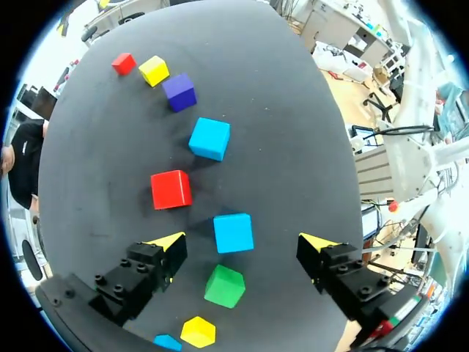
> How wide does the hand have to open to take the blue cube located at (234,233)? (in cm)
3.2 cm.
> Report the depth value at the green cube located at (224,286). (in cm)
11.3 cm.
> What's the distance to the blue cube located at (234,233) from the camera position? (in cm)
12.2 cm.
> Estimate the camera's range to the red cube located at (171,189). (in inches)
4.8 in.
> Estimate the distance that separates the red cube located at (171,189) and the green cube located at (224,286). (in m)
0.098 m.
